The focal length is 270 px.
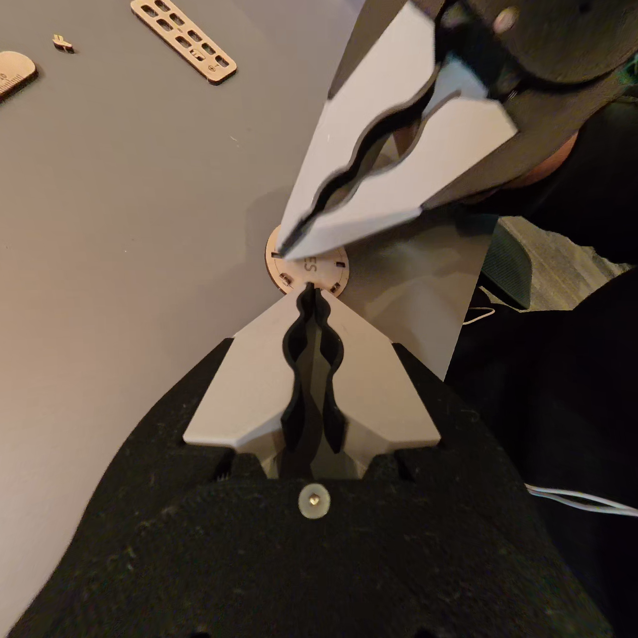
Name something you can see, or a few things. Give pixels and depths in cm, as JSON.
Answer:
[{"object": "round wooden disc", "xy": [321, 272], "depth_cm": 15.9}, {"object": "grey table", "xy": [138, 207], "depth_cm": 12.6}, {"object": "slotted wooden strip", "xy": [184, 40], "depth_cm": 15.5}]

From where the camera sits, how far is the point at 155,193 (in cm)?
13.1

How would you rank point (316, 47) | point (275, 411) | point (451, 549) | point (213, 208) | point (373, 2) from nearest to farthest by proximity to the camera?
point (451, 549)
point (275, 411)
point (373, 2)
point (213, 208)
point (316, 47)

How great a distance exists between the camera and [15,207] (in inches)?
4.20

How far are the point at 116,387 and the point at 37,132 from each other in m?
0.116

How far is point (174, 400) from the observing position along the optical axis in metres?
0.074

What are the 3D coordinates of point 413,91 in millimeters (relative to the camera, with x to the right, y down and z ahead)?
(36, -86, 101)

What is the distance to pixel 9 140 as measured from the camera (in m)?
0.111

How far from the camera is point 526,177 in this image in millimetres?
178

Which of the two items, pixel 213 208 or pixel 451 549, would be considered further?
pixel 213 208

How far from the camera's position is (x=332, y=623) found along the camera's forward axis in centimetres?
3.8

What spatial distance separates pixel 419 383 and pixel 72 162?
0.170 meters

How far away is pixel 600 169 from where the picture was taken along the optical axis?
18.3 cm

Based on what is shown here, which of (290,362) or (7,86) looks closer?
(290,362)

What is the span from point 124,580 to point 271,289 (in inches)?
4.68

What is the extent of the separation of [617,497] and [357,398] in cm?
15.6

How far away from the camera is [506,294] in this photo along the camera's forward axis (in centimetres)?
34.5

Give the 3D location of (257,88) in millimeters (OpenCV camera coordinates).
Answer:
(-40, -148, 172)
